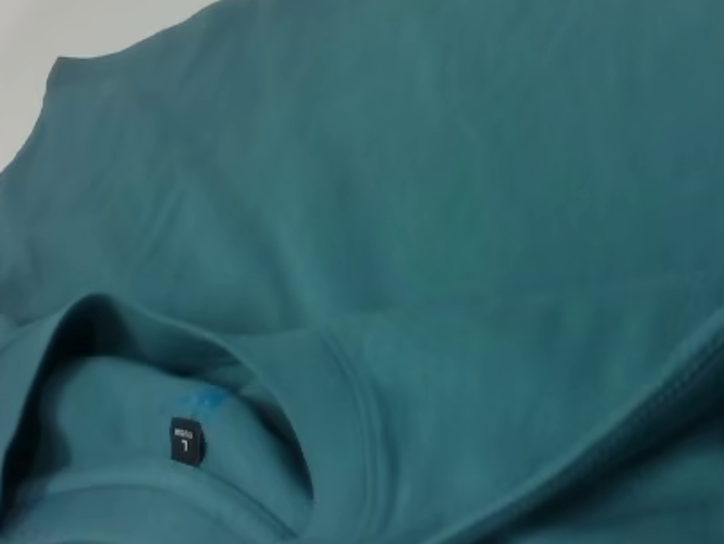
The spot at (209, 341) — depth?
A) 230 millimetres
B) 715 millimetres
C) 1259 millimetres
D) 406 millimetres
D
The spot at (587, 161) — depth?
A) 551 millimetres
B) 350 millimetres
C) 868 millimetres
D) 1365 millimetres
B
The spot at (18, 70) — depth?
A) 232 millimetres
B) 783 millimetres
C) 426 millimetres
B
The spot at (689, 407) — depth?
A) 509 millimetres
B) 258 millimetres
B
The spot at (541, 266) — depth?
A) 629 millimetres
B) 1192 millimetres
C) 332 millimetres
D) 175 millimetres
C
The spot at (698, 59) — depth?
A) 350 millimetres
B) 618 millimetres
A
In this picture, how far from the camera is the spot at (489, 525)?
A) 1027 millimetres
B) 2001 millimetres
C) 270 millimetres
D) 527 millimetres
C
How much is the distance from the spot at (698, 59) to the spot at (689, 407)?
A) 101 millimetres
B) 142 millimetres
B
